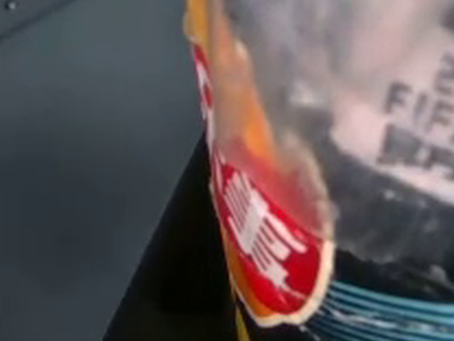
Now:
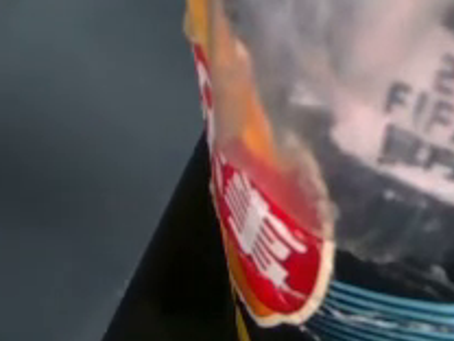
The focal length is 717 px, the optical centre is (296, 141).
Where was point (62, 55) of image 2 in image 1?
[104, 80]
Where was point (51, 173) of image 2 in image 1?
[95, 196]
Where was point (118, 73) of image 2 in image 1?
[159, 97]
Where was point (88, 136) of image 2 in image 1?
[130, 159]
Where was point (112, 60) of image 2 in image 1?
[152, 84]
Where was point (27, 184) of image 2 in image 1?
[71, 206]
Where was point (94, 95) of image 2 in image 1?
[136, 118]
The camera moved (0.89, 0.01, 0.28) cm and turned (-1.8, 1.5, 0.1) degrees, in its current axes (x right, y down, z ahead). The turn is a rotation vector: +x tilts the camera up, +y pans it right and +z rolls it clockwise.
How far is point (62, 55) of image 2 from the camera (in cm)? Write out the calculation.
Same point in image 1: (104, 80)
Lens distortion: small
Corrected for the turn = (104, 80) rotated by (1.8, -1.5, -0.1) degrees = (83, 57)
Disparity in x = 83 - 62 = 21 px
Pixels from centre = 83 - 296 = -213 px
Depth = (focal length * move right - pixels from centre * move ahead) / disparity = (717 * 0.89 - (-213) * 0.28) / 21 = (638.13 - (-59.64)) / 21 = 697.77 / 21 = 33.2 cm
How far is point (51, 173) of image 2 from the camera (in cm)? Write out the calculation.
Same point in image 1: (95, 196)
Lens distortion: small
Corrected for the turn = (95, 196) rotated by (1.8, -1.5, -0.1) degrees = (75, 174)
Disparity in x = 75 - 51 = 24 px
Pixels from centre = 75 - 296 = -221 px
Depth = (focal length * move right - pixels from centre * move ahead) / disparity = (717 * 0.89 - (-221) * 0.28) / 24 = (638.13 - (-61.88)) / 24 = 700.01 / 24 = 29.2 cm
